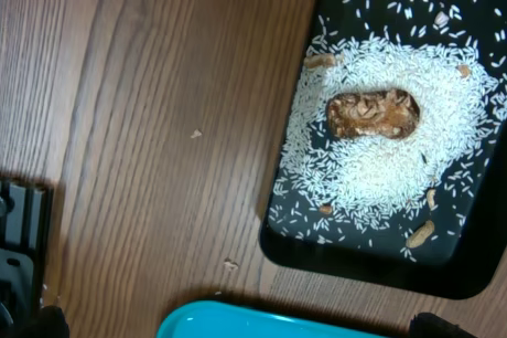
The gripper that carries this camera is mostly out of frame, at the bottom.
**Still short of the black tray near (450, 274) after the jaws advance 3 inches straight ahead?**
yes

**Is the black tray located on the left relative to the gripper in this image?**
no

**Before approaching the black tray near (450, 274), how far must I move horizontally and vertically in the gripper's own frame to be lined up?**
7.2 inches to the right / 4.7 inches down

